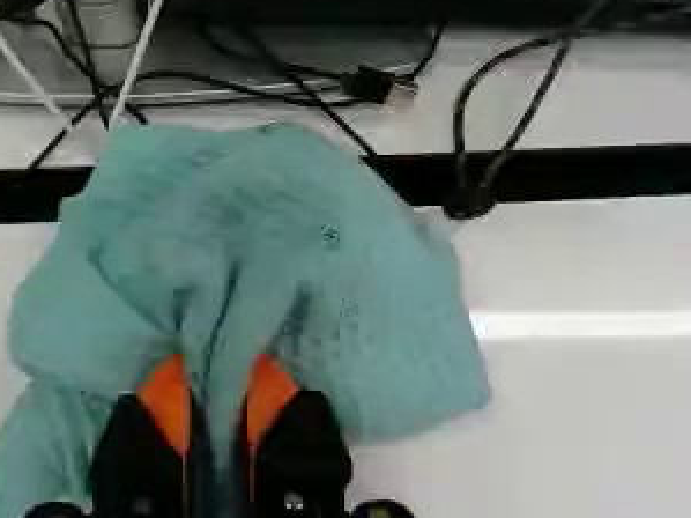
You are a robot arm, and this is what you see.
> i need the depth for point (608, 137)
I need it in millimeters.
313
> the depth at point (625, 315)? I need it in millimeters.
276
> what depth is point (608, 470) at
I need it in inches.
9.6
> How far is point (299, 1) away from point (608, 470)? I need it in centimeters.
24.4
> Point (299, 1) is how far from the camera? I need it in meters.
0.272
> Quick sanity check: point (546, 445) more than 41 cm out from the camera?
No
